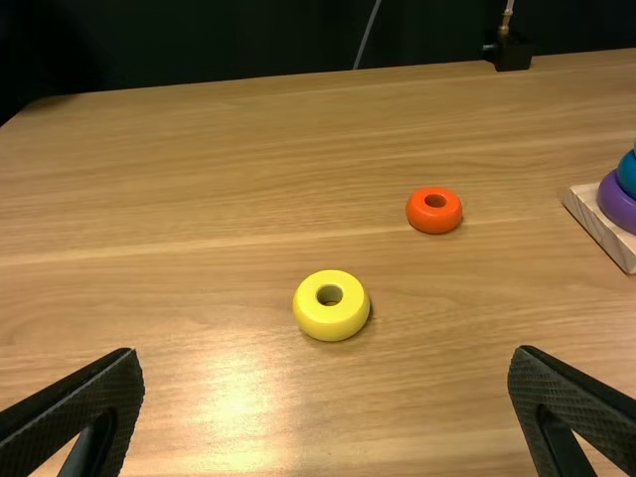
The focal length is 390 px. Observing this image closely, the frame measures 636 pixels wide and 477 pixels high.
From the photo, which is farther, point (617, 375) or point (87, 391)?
point (617, 375)

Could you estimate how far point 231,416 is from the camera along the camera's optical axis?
20.9 cm

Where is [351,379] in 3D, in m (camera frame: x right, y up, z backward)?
(0.017, -0.081, -0.221)

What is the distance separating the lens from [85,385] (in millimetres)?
68

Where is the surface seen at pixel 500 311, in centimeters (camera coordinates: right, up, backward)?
(11.4, -4.8, -24.8)

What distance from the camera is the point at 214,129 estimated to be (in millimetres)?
458

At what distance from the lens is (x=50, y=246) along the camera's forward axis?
1.056ft

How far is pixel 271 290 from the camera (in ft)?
0.894

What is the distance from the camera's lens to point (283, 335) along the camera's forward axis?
0.245 meters

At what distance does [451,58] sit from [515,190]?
14.30 inches

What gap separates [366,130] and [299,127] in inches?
3.01

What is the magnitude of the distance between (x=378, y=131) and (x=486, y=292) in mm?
234

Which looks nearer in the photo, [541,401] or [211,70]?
[541,401]

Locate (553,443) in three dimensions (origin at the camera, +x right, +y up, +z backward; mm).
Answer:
(41, -36, -67)

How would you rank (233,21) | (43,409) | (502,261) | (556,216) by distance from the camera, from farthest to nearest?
(233,21) > (556,216) > (502,261) > (43,409)

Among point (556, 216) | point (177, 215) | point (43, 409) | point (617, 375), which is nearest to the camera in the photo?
point (43, 409)

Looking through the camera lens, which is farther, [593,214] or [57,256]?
[57,256]

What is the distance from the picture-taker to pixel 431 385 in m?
0.215

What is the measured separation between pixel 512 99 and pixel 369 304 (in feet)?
1.181

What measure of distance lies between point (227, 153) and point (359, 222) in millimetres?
179

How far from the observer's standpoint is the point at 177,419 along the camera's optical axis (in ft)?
0.687

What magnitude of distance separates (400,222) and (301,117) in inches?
8.54

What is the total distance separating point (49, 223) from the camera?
0.345m
